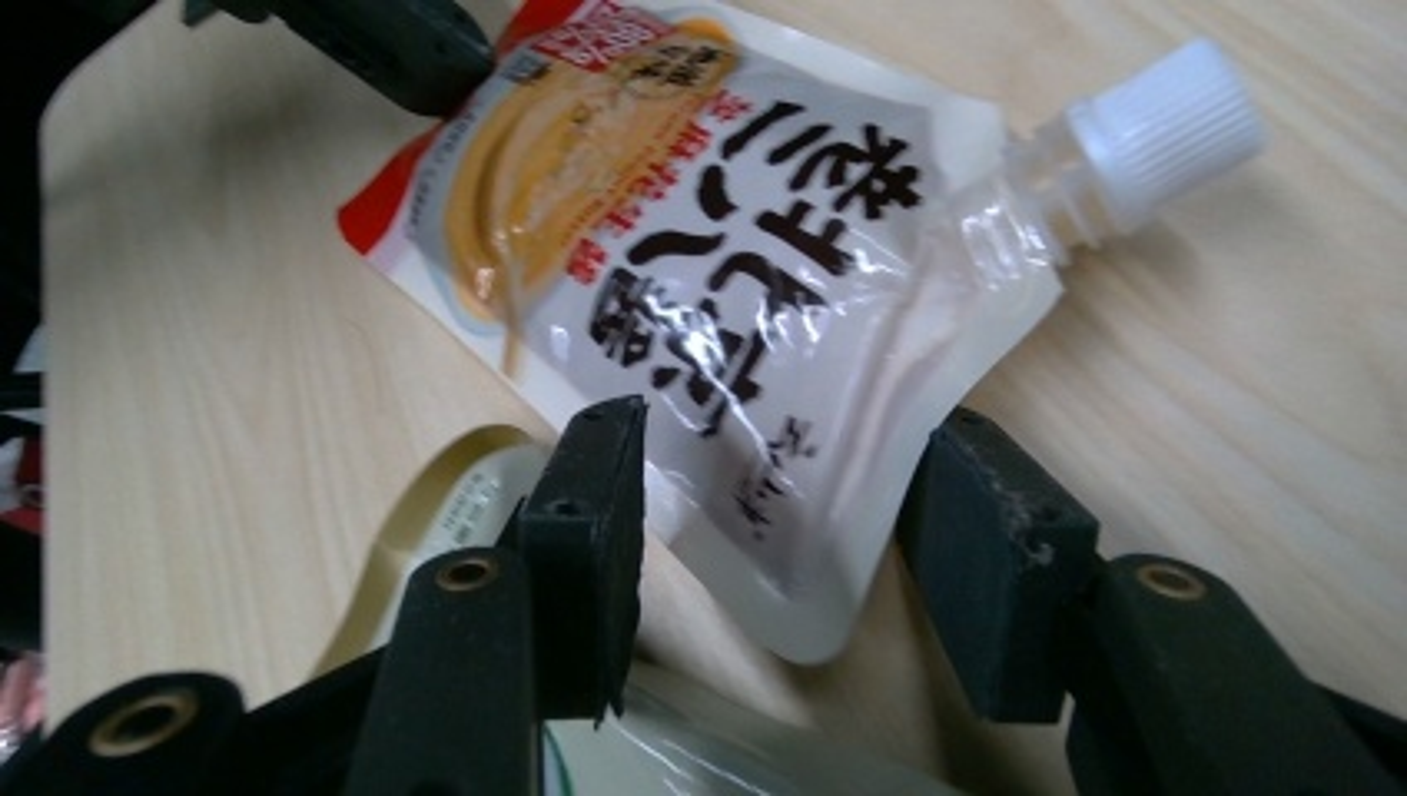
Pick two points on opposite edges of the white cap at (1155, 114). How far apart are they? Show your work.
Actual span ≈ 1.7 cm
Edges: (1135, 76), (1193, 185)
Span in the image = √((1193 - 1135)² + (185 - 76)²) = 123 px
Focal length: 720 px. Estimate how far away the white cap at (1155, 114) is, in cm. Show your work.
Distance from the camera = focal length · actual span / span in the image = 720 · 1.7 / 123 = 10.0 cm
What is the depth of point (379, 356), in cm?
16.3
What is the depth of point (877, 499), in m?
0.090
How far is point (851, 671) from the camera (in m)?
0.104
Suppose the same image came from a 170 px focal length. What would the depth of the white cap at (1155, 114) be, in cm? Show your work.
Distance from the camera = focal length · actual span / span in the image = 170 · 1.7 / 123 = 2.3 cm
